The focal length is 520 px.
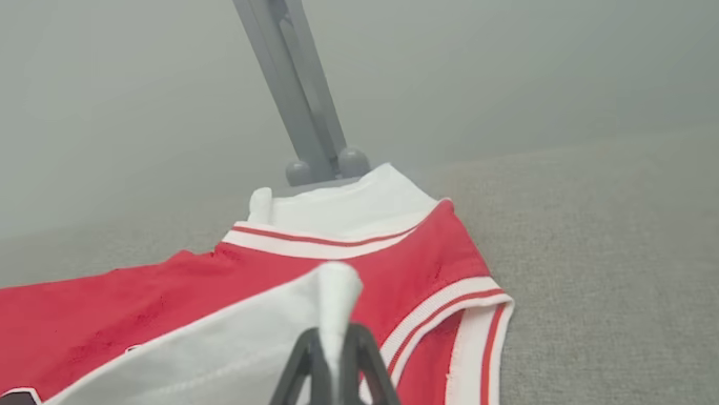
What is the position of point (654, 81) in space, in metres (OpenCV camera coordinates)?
(0.311, -0.125, 0.594)

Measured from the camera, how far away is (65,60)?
70.1 cm

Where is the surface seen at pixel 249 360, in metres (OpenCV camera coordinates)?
(-0.025, 0.035, 0.112)

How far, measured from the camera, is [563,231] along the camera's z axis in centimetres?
29.3

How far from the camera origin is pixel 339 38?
635 millimetres

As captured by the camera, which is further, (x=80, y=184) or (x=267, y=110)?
(x=80, y=184)

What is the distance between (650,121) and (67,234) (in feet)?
2.058

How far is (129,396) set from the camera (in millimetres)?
117

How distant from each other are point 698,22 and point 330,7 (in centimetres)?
37.0

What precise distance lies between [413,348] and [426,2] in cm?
45.6

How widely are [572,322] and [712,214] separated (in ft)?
0.342

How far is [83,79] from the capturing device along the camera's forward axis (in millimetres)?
714

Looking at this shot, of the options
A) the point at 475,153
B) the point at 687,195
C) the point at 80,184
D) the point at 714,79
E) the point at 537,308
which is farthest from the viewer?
the point at 80,184

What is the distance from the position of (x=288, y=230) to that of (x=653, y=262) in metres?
0.200

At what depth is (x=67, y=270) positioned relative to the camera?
0.406m

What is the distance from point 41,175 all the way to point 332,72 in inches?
20.82

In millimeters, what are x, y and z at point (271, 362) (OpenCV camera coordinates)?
(-20, 36, 112)

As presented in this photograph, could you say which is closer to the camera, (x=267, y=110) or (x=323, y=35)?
(x=323, y=35)

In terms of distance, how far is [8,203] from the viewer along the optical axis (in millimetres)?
895

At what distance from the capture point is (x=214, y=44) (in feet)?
2.145

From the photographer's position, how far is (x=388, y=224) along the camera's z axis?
0.322m

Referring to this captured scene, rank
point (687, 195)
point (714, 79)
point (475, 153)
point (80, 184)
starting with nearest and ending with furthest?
point (687, 195) < point (714, 79) < point (475, 153) < point (80, 184)

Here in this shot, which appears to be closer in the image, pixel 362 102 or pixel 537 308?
pixel 537 308
